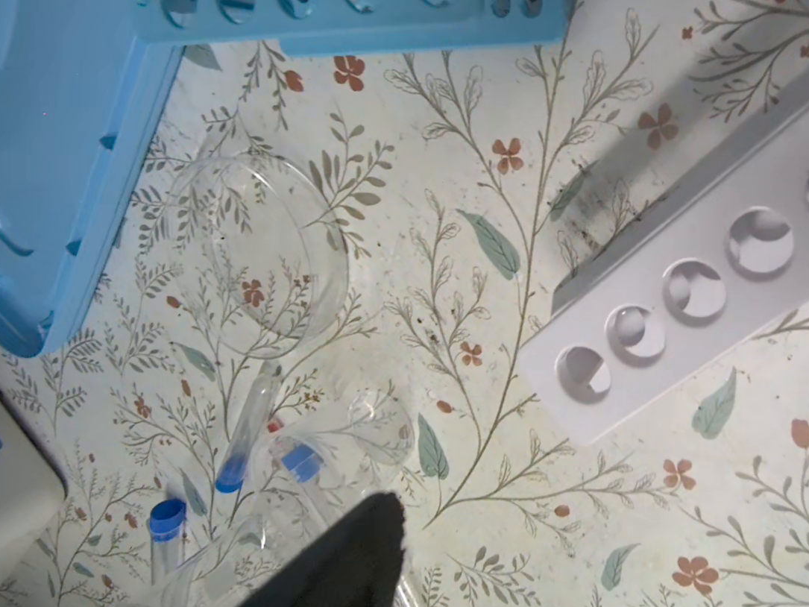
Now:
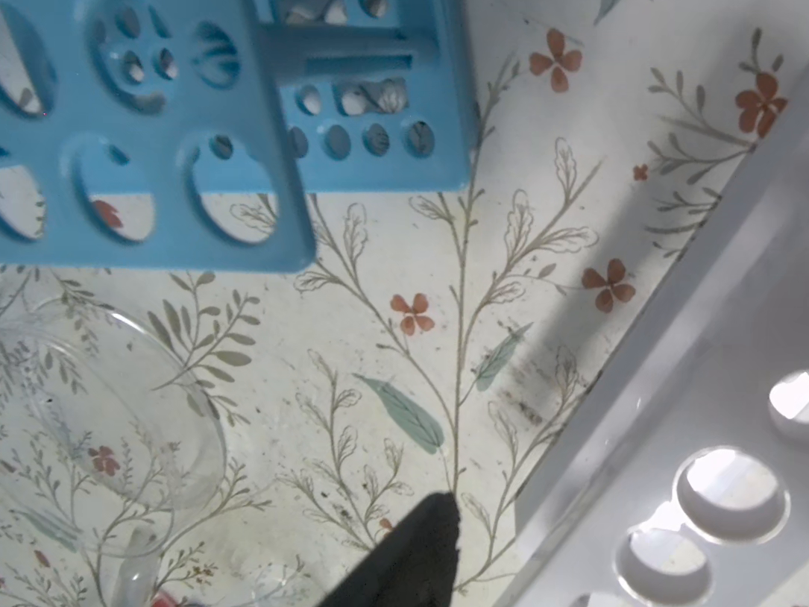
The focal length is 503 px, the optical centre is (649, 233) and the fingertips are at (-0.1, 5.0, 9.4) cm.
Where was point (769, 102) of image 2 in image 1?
out of view
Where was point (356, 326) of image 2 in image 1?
[463, 167]
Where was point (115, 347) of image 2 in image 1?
[279, 192]
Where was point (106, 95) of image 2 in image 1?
out of view
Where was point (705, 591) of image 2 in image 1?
[721, 316]
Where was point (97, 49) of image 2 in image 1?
out of view
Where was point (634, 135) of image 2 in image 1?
[684, 4]
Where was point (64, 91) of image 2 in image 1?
out of view
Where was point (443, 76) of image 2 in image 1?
out of view
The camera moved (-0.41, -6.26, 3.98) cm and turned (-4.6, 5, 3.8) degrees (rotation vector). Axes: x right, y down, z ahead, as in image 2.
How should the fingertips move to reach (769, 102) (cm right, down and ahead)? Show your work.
Same point in image 1: out of view, so can't triangulate
Depth by eye ≈ 11.3 cm
Right of the camera = (x − centre x) × depth ÷ focal length = (769 − 649) × 11.3 ÷ 503 = 2.7 cm
Down from the camera = (y − centre y) × depth ÷ focal length = (102 − 233) × 11.3 ÷ 503 = -2.9 cm
Offset = (right, down, depth) − fingertips = (2.7, -2.9, 11.3) − (-0.1, 5.0, 9.4) = (2.8, -7.9, 1.9) cm
Would the fingertips close on that exact spot? no
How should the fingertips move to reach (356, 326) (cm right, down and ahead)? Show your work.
Same point in image 1: (463, 167)
Lens distortion: small
With the camera's turn undone = (463, 167) rotated by (4.6, -5, -3.8) degrees = (403, 137)
Parallax in y = 137 − 326 = -189 px
Pixels from centre = 137 − 233 = -96 px
Depth = (focal length × move down − pixels from centre × move ahead) ÷ parallax = (503 × (-6.26) − (-96) × 3.98) ÷ (-189) = (-3148.78 − (-382.08)) ÷ (-189) = -2766.7 ÷ (-189) = 14.6 cm
Right of the camera ≈ -8.5 cm
Down from the camera ≈ 2.5 cm
Offset = (right, down, depth) − fingertips = (-8.5, 2.5, 14.6) − (-0.1, 5.0, 9.4) = (-8.4, -2.5, 5.2) cm
Would the fingertips close on that exact spot? no
